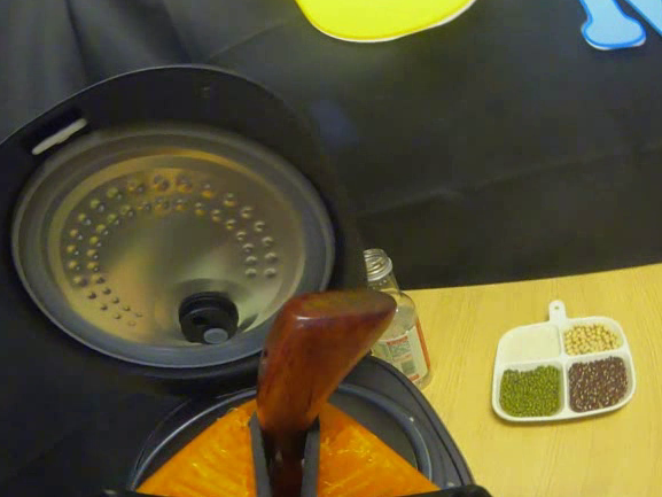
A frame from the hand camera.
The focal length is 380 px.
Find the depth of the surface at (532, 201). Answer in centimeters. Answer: Roughly 50.9 centimeters from the viewpoint.
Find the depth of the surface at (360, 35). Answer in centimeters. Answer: Roughly 46.4 centimeters from the viewpoint.
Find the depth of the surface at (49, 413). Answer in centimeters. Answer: Roughly 51.9 centimeters from the viewpoint.
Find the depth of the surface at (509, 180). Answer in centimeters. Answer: Roughly 51.0 centimeters from the viewpoint.
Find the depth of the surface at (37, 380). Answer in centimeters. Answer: Roughly 51.7 centimeters from the viewpoint.
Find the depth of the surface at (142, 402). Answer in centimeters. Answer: Roughly 68.1 centimeters from the viewpoint.
